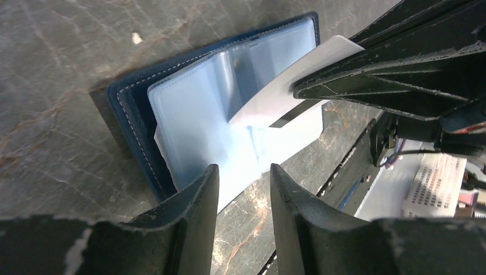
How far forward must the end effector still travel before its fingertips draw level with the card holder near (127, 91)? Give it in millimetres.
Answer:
8 millimetres
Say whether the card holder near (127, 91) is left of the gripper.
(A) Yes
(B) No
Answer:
(A)
